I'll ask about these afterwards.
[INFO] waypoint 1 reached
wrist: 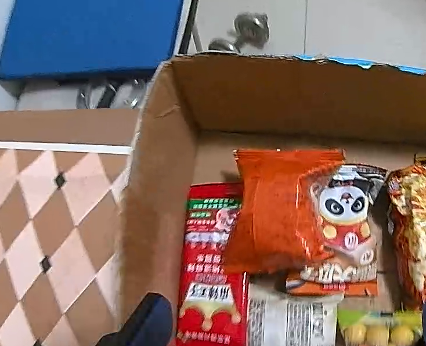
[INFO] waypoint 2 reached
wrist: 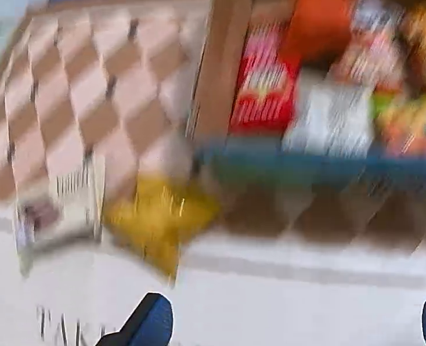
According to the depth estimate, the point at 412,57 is 315mm from the camera.
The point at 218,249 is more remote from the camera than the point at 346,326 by 44mm.
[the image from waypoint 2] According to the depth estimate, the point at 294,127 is 298mm from the camera.
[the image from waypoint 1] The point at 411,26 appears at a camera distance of 1241mm.
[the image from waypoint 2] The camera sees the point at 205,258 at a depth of 297mm.
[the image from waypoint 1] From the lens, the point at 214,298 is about 263mm away.
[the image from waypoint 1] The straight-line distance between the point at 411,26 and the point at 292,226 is 1428mm.
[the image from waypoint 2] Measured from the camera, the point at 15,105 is 408mm away.
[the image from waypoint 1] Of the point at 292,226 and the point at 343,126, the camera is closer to the point at 292,226.
